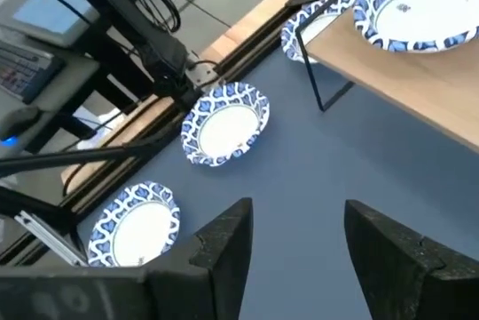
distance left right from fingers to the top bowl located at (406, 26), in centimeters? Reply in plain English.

For the top bowl located at (406, 26): 15.9 centimeters to the right.

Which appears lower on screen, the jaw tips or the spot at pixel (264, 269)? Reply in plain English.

The spot at pixel (264, 269) is lower in the 2D image.

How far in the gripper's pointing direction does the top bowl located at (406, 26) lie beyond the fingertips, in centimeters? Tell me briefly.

Roughly 29.9 centimeters ahead of the tips.

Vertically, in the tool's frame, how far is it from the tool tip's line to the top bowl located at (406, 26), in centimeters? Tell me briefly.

Just 9.0 centimeters up.

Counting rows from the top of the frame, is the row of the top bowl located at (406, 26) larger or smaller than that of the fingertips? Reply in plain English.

The row number is smaller for the top bowl located at (406, 26).

